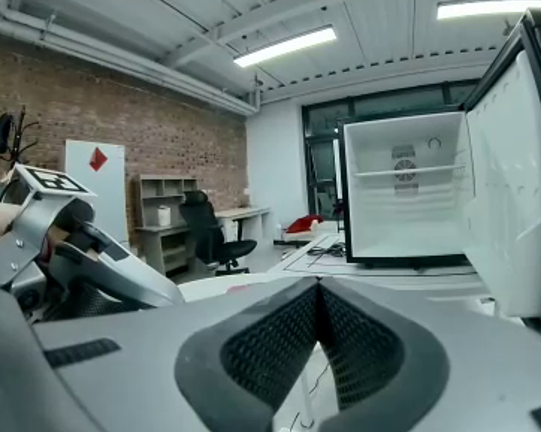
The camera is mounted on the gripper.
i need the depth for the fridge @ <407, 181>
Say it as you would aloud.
seventy-four centimetres
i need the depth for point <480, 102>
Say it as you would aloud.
thirty-two centimetres
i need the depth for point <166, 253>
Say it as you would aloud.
two hundred eighty-six centimetres
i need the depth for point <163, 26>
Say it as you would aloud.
one hundred ninety-five centimetres
